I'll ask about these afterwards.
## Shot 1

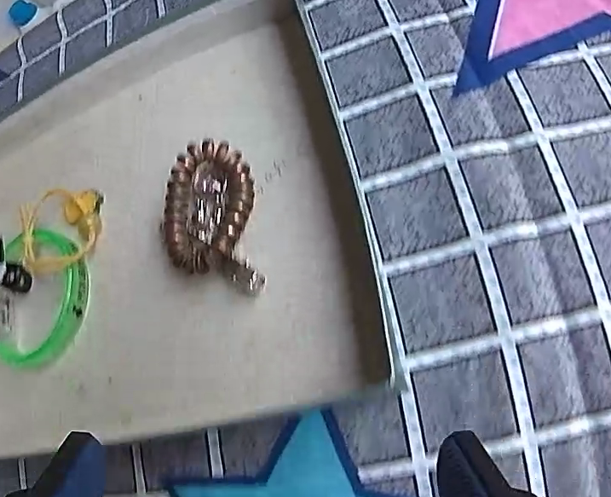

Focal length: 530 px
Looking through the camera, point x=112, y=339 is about 25 centimeters away.
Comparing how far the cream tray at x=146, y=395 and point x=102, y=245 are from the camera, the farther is point x=102, y=245.
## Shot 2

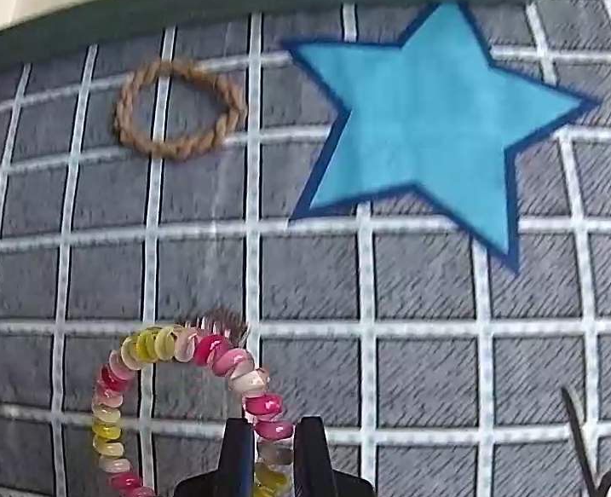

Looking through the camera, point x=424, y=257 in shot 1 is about 21 centimeters away.
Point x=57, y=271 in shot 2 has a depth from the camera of 22 centimeters.
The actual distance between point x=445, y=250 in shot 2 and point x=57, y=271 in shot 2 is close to 17 centimeters.
